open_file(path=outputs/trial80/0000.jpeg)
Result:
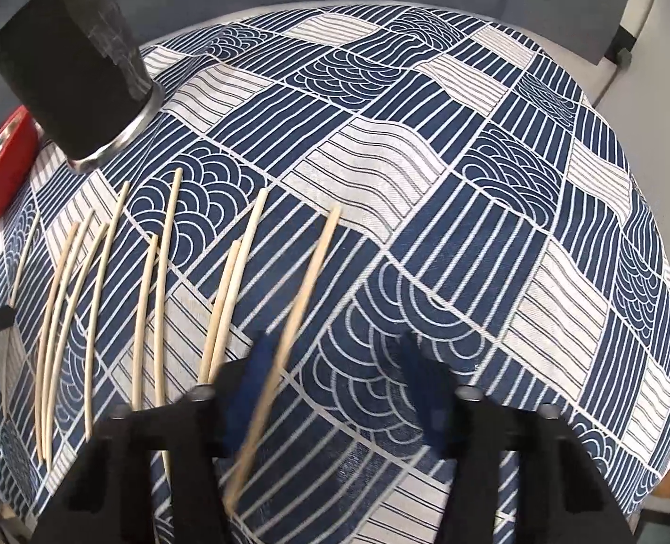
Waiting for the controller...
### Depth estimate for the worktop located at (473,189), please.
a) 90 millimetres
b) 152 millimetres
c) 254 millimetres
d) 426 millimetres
b) 152 millimetres

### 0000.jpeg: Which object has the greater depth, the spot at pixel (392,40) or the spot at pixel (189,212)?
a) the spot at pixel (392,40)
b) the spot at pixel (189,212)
a) the spot at pixel (392,40)

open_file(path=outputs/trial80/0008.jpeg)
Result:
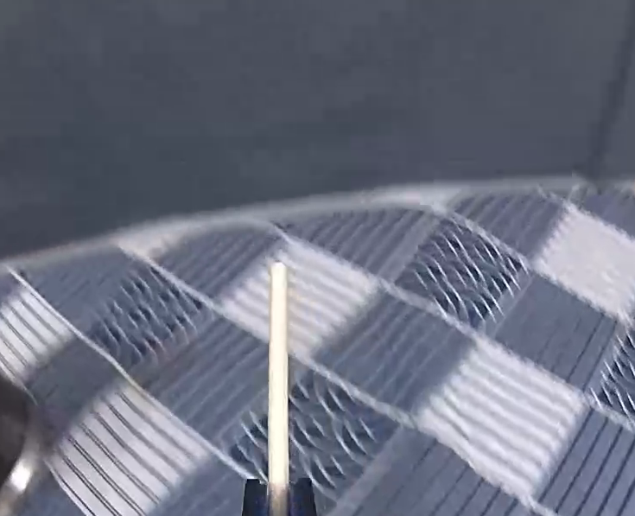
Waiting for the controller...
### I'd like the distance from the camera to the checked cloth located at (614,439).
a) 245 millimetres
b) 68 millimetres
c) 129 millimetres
a) 245 millimetres

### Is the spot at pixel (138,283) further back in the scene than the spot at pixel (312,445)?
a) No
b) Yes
b) Yes

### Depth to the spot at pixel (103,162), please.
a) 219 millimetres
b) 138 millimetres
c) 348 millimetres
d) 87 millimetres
c) 348 millimetres

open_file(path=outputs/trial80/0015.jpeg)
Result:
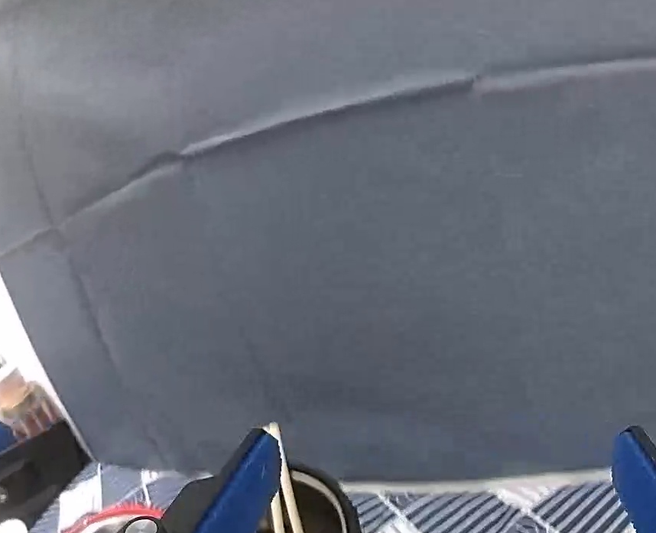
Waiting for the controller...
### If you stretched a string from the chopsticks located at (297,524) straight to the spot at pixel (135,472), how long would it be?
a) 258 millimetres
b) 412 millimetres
b) 412 millimetres

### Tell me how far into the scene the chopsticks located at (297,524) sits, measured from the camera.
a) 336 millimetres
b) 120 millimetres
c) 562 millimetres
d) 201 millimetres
d) 201 millimetres

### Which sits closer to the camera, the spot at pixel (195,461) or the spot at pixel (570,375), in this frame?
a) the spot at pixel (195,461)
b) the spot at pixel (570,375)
b) the spot at pixel (570,375)

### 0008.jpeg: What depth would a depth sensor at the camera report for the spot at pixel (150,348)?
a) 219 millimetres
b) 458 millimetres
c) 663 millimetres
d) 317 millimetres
d) 317 millimetres

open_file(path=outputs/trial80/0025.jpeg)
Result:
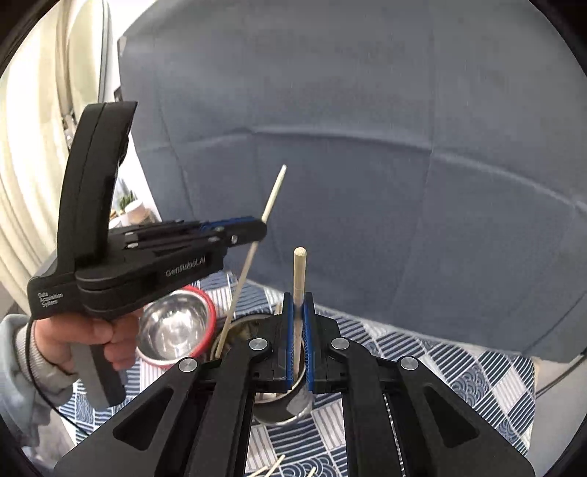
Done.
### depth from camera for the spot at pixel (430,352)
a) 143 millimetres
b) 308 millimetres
b) 308 millimetres

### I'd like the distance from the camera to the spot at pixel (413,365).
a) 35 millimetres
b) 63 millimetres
b) 63 millimetres

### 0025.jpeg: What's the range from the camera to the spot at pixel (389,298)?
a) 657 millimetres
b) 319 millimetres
b) 319 millimetres

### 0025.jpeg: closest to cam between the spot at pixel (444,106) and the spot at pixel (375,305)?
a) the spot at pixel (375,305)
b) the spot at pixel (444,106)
b) the spot at pixel (444,106)

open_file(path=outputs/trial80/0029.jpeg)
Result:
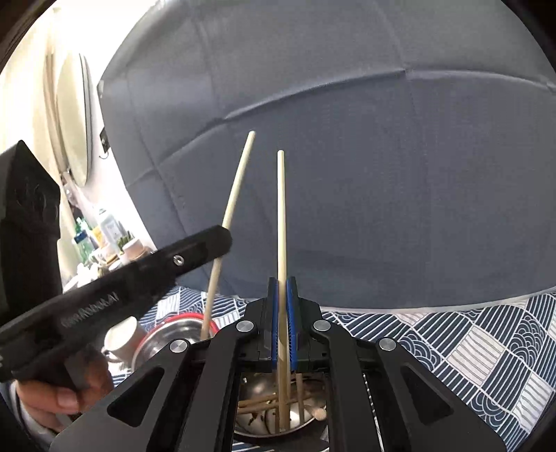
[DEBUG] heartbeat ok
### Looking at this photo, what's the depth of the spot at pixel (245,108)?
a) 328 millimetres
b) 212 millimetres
b) 212 millimetres

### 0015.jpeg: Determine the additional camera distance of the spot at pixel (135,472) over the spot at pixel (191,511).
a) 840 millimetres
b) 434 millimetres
b) 434 millimetres

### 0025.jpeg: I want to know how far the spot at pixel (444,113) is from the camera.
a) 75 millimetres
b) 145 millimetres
b) 145 millimetres

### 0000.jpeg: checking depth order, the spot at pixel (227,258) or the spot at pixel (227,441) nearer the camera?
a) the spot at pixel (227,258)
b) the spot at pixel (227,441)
b) the spot at pixel (227,441)

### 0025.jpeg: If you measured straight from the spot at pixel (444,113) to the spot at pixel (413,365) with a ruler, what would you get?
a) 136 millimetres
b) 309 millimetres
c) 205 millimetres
c) 205 millimetres

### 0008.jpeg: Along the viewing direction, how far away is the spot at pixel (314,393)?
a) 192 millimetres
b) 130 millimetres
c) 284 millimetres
c) 284 millimetres

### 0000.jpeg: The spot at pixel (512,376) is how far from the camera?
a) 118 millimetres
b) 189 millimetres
a) 118 millimetres

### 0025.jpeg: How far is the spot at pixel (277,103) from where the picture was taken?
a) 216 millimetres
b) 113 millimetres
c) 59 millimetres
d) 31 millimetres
a) 216 millimetres

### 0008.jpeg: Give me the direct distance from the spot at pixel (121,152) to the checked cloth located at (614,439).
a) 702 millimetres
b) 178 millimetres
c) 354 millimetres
c) 354 millimetres

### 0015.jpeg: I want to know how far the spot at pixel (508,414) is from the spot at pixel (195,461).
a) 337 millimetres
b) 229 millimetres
a) 337 millimetres

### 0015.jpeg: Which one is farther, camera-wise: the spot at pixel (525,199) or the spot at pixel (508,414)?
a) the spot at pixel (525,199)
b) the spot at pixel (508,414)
b) the spot at pixel (508,414)

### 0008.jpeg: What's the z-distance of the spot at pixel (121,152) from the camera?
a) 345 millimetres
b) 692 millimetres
a) 345 millimetres

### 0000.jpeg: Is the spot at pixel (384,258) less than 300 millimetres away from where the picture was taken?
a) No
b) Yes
b) Yes

